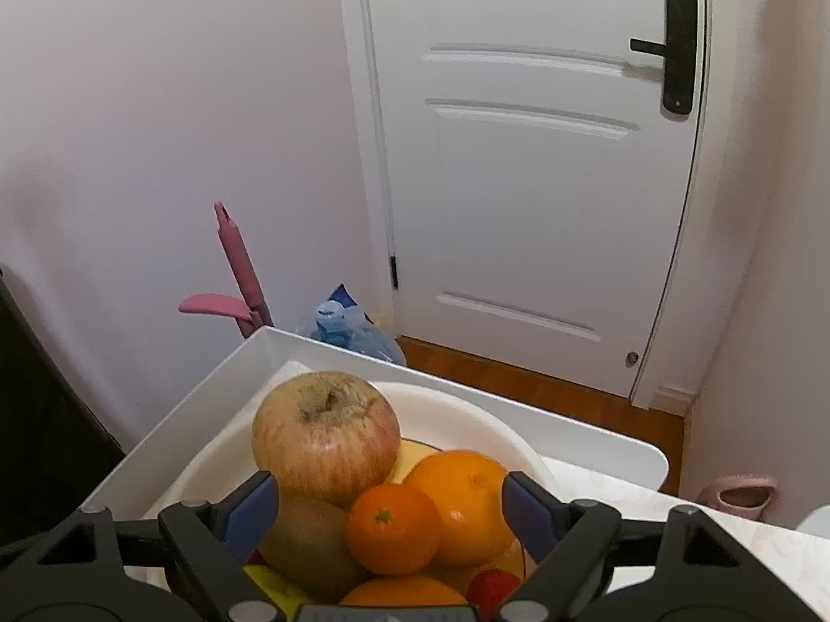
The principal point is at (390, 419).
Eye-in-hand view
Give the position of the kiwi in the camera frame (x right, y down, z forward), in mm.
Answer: (-29, 70, 173)
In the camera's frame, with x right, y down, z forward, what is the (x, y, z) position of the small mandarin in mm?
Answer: (3, 56, 158)
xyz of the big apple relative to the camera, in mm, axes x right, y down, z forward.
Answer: (-25, 31, 197)
